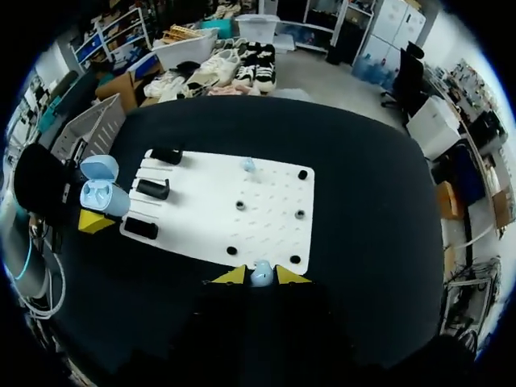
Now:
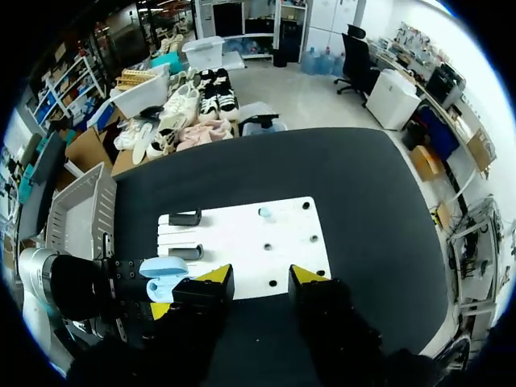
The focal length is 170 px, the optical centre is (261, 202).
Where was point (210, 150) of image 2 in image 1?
[222, 101]
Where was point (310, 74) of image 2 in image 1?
[359, 79]
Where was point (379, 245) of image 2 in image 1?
[378, 256]
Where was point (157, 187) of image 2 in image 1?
[159, 124]
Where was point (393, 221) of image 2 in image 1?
[402, 235]
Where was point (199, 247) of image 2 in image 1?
[166, 182]
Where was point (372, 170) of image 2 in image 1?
[394, 171]
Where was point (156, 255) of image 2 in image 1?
[131, 185]
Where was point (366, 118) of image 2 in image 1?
hidden
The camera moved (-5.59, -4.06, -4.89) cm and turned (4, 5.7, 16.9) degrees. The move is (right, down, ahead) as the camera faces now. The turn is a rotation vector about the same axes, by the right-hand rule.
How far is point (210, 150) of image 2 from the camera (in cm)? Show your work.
Same point in image 1: (222, 101)
Lens distortion: too large to triangulate
Depth ≈ 36.7 cm
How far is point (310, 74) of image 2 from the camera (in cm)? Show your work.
Same point in image 1: (359, 79)
Lens distortion: too large to triangulate
Depth ≈ 204.8 cm
